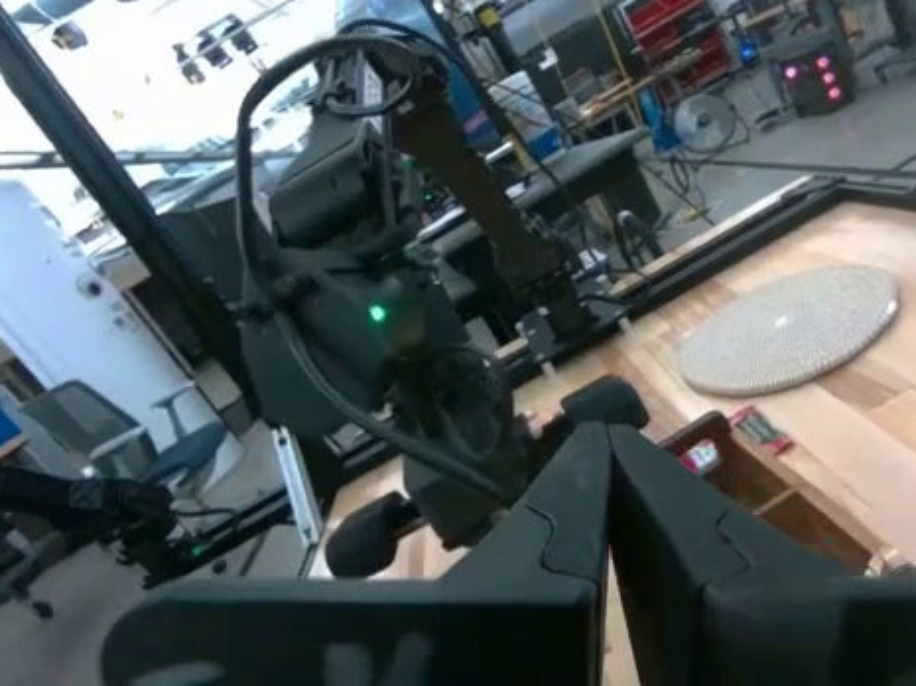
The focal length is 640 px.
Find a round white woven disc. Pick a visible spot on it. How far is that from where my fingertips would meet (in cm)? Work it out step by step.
Where the fingertips would meet: pixel (607, 444), depth ~ 10.9 cm
Round white woven disc: pixel (785, 334), depth ~ 55.7 cm
Ahead = object depth - fingertip depth = 55.7 - 10.9 = 44.8 cm
Right of the fingertips ~ 19.8 cm
Down from the fingertips ~ -2.0 cm
Distance = sqrt(ahead**2 + right**2 + down**2) = sqrt(44.8**2 + 19.8**2 + (-2.0)**2) = 49.0 cm
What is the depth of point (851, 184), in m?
0.76
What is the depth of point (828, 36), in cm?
421.0
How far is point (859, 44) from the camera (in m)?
4.22
